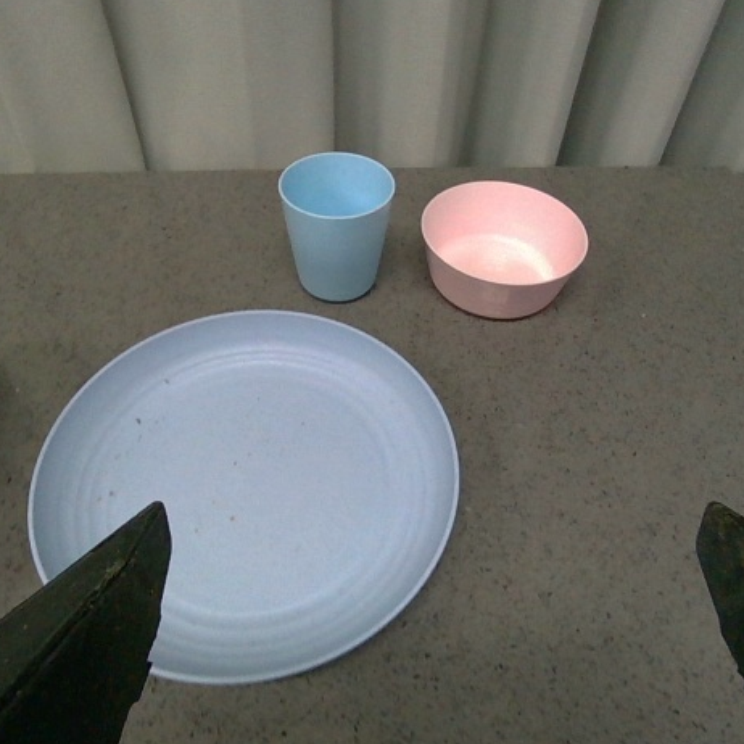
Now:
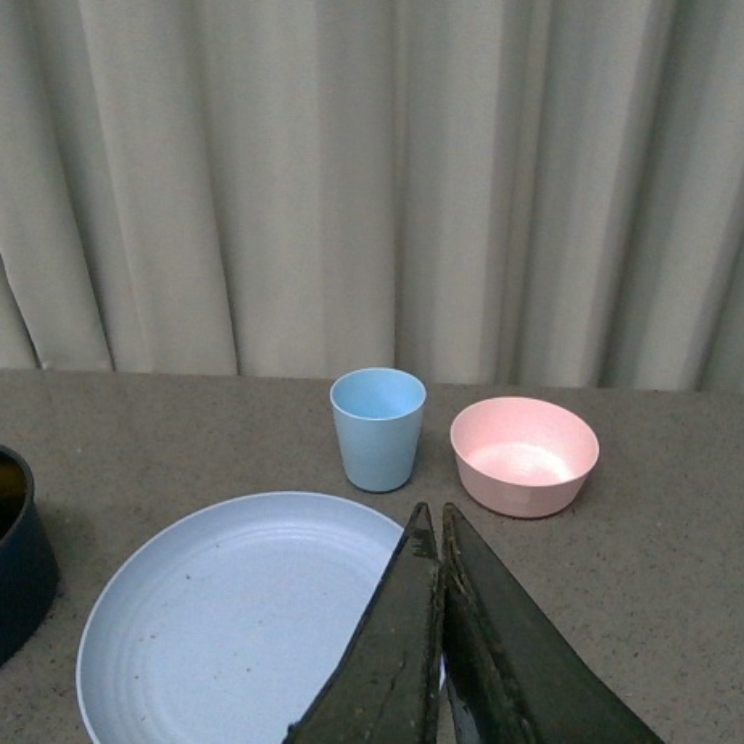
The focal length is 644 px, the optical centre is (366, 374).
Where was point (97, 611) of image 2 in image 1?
[39, 476]
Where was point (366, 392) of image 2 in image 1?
[322, 183]
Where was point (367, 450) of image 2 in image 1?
[328, 253]
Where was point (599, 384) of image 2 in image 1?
[559, 161]
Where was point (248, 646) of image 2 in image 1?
[227, 492]
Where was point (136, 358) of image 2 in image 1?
[9, 155]
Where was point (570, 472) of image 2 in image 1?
[553, 266]
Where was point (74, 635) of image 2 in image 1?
[15, 501]
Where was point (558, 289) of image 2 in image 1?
[527, 45]
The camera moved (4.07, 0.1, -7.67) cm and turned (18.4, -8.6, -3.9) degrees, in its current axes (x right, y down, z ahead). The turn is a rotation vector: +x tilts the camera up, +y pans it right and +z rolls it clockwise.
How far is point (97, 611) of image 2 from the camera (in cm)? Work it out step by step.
Same point in image 1: (39, 476)
Lens distortion: small
Without the rotation = (39, 476) rotated by (-18.4, 8.6, 3.9) degrees = (114, 671)
Parallax in y = 671 − 611 = 60 px
Pixels from centre = 671 − 374 = 297 px
Depth = (focal length × move down − pixels from centre × move ahead) ÷ parallax = (644 × 0.1 − 297 × (-7.67)) ÷ 60 = (64.4 − (-2277.99)) ÷ 60 = 2342.39 ÷ 60 = 39.0 cm
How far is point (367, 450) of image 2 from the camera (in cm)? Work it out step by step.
Same point in image 1: (328, 253)
Lens distortion: small
Without the rotation = (328, 253) rotated by (-18.4, 8.6, 3.9) degrees = (427, 463)
Parallax in x = 427 − 367 = 60 px
Pixels from centre = 427 − 366 = 61 px
Depth = (focal length × move right − pixels from centre × move ahead) ÷ parallax = (644 × 4.07 − 61 × (-7.67)) ÷ 60 = (2621.08 − (-467.87)) ÷ 60 = 3088.95 ÷ 60 = 51.5 cm
